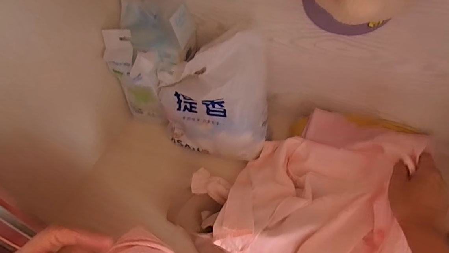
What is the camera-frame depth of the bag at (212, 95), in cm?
63.7
